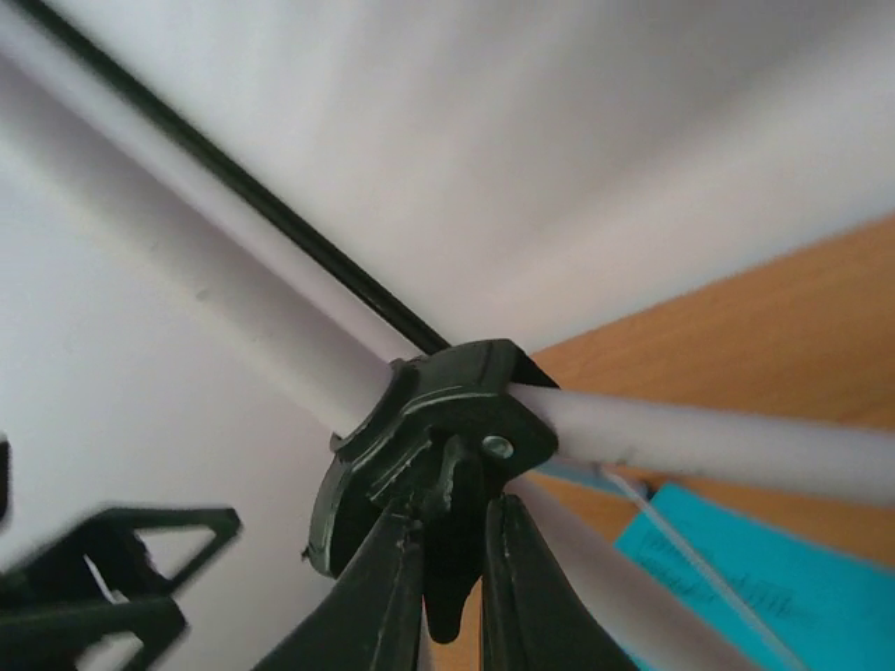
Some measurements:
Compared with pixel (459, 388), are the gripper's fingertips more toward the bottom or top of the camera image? The gripper's fingertips are nearer the bottom of the camera image than pixel (459, 388).
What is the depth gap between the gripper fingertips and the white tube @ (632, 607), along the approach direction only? 4.9 cm from the fingertips.
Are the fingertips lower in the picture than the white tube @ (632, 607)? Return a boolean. False.
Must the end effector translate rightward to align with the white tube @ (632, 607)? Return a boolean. true
